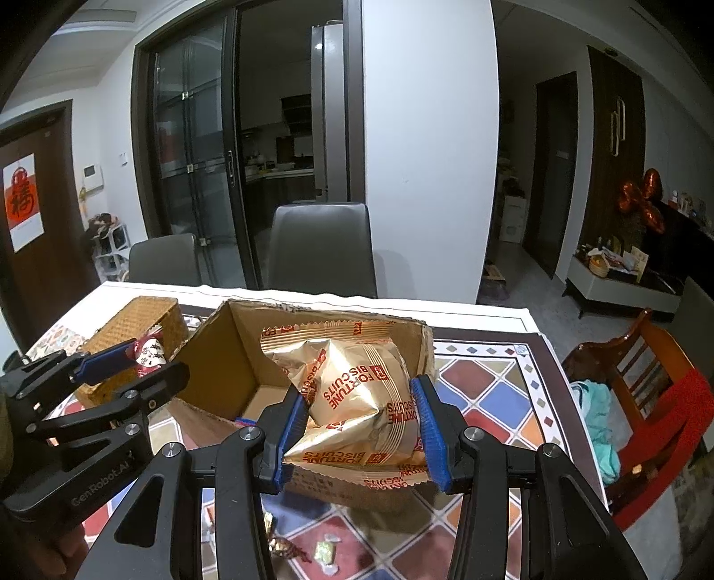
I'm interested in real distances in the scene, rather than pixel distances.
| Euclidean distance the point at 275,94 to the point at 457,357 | 3.67 m |
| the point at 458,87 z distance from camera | 0.84 m |
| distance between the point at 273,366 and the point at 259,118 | 3.69 m |
